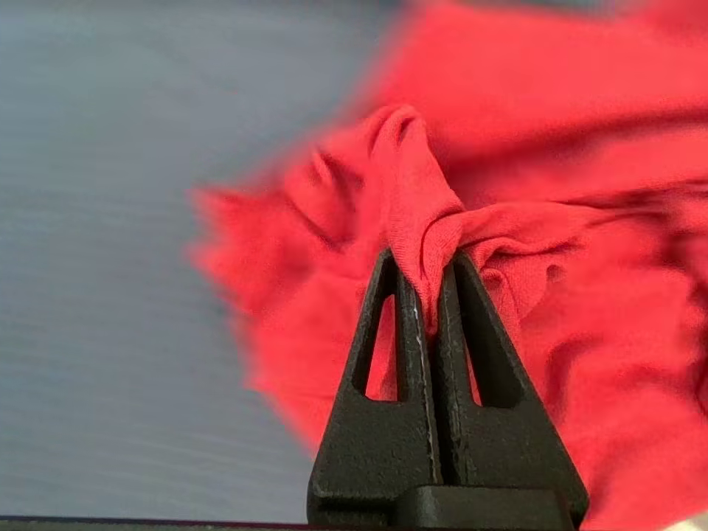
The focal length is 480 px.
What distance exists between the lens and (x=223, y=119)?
23.8 cm

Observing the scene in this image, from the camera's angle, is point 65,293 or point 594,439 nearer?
point 594,439

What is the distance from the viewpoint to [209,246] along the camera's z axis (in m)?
0.22

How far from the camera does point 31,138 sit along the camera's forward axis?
0.25 metres

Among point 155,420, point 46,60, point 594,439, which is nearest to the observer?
point 594,439

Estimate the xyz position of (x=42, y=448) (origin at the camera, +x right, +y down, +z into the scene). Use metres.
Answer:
(-0.135, 0.080, 0.217)

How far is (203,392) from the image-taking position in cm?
21.3

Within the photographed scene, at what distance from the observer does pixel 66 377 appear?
21.9cm

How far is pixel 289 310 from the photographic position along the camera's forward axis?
0.20 metres

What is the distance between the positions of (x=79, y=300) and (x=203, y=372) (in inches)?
2.60

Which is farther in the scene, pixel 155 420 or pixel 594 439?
pixel 155 420

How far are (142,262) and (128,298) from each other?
1.7cm

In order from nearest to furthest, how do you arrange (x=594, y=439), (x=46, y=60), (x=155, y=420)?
(x=594, y=439)
(x=155, y=420)
(x=46, y=60)

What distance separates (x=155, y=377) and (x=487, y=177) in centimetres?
16.5

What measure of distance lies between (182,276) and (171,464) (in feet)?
0.27

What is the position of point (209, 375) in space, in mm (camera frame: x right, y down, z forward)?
(-62, 48, 213)

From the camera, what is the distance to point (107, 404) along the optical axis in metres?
0.22

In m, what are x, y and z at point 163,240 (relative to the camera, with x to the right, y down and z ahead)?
(-0.085, -0.011, 0.223)

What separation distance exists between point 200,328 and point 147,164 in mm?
85

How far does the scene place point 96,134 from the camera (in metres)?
0.25

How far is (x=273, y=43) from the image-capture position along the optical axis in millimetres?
241

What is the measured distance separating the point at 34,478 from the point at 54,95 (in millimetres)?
185

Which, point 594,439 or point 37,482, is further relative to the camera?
point 37,482
